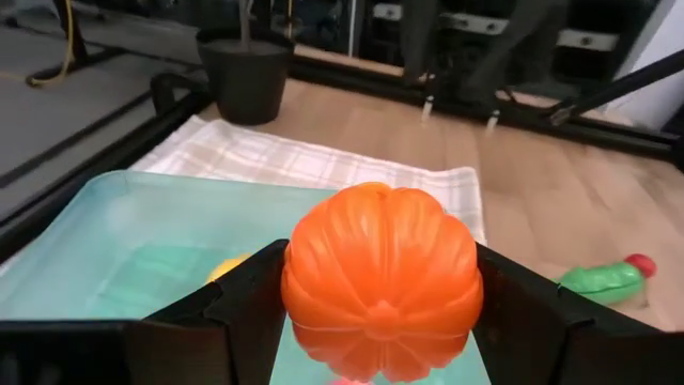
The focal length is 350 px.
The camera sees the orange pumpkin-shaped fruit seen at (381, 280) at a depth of 71 mm.
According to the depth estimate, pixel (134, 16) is 3088 mm from the camera.
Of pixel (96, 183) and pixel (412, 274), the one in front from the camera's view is pixel (412, 274).
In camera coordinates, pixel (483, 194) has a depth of 406 mm.
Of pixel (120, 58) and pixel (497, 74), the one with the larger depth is pixel (120, 58).
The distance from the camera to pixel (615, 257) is 352 mm.
